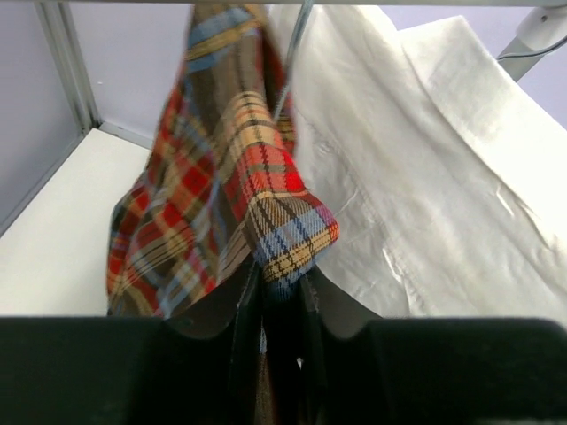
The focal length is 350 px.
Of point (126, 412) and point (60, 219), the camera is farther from point (60, 219).
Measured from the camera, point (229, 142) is 13.8 cm away.
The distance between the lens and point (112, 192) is 60.5 cm.
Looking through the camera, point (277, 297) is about 10.8 cm away.
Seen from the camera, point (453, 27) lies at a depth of 21.4 cm.
